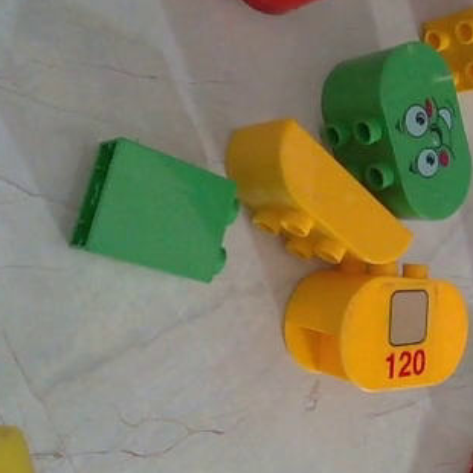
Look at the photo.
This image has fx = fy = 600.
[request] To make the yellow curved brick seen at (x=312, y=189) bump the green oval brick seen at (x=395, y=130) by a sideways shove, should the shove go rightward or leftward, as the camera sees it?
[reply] rightward
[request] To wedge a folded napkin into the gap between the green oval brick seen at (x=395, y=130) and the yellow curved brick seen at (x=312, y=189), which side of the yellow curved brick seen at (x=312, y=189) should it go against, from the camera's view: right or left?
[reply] right
